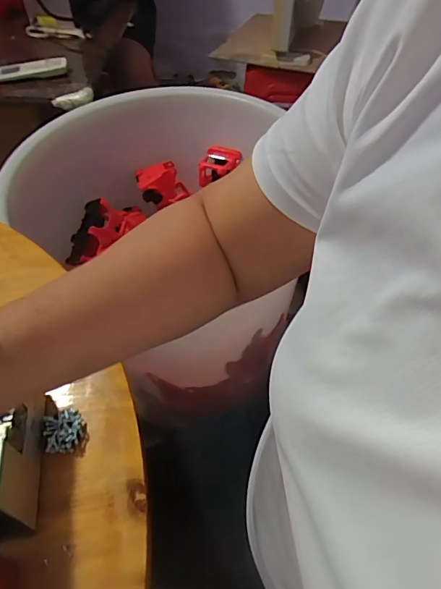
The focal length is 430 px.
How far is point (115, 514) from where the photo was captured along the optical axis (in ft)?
1.118

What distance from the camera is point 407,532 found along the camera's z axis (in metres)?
0.158

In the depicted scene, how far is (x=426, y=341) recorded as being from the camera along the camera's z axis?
158 mm

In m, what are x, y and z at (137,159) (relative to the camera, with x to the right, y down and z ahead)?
(-0.188, -0.307, 0.981)

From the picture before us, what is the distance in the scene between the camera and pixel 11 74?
3.164 feet

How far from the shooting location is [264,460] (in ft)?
1.220

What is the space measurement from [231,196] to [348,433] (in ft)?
0.552

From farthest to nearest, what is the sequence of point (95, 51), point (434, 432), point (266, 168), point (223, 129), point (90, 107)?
point (95, 51), point (223, 129), point (90, 107), point (266, 168), point (434, 432)

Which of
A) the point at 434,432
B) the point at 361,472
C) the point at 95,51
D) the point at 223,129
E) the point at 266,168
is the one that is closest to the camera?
the point at 434,432

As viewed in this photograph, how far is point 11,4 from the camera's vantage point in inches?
45.16

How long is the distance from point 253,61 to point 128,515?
4.648ft

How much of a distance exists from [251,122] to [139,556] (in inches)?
33.81

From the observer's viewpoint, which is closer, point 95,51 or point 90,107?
point 90,107

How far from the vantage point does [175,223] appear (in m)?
0.294

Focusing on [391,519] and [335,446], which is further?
[335,446]

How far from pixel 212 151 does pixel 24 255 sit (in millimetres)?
600

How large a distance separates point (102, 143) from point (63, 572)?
0.794 metres

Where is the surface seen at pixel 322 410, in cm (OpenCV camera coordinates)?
(4.5, 5.1, 19.0)

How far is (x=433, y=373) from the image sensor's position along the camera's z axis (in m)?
0.155

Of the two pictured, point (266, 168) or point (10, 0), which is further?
point (10, 0)

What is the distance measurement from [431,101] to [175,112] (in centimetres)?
84.3

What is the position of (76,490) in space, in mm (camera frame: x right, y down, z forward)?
(-117, 160, 352)

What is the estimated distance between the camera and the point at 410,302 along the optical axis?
0.163 m
